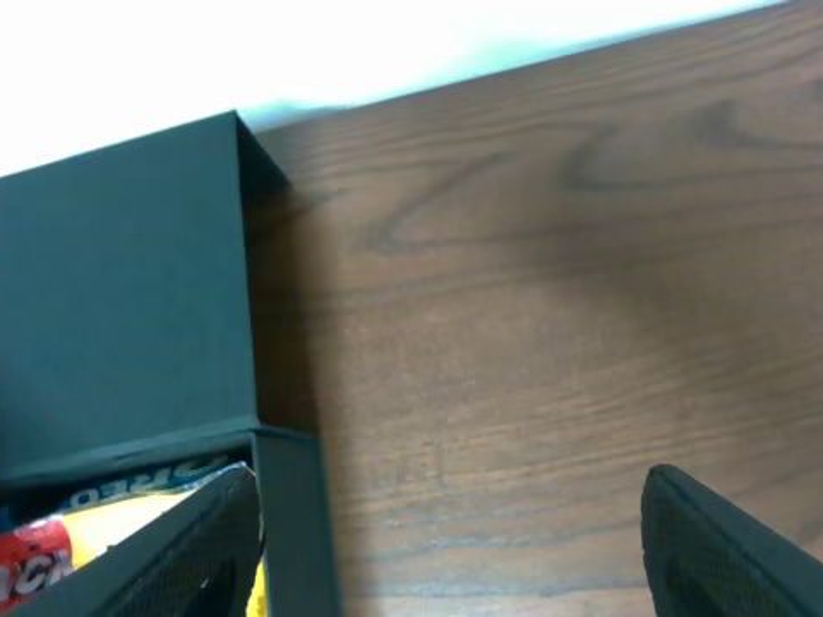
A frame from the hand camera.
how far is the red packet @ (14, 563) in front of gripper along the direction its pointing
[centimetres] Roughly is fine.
About 13 centimetres.
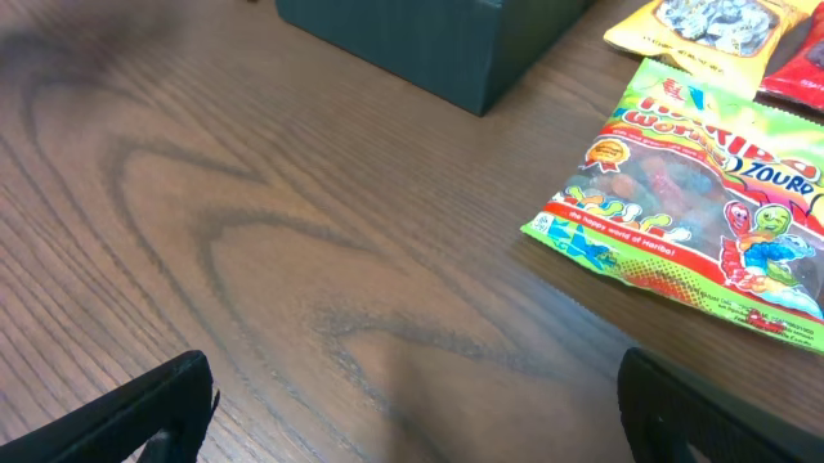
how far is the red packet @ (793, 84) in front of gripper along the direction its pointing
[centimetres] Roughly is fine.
About 23 centimetres.
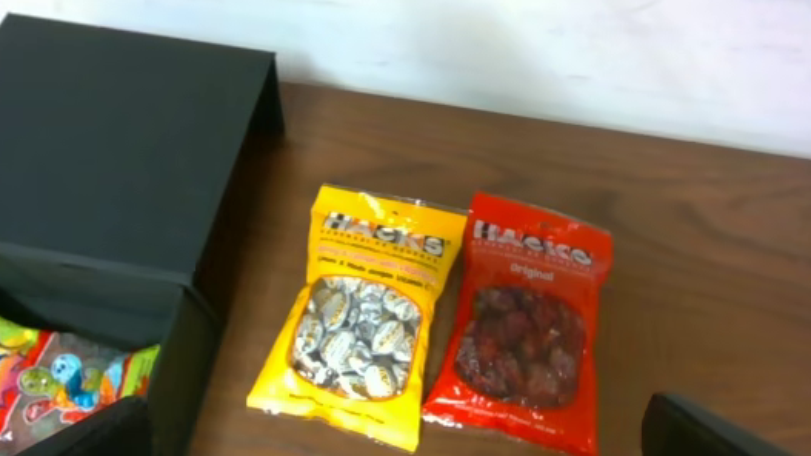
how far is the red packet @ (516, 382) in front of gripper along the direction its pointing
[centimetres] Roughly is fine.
About 19 centimetres.
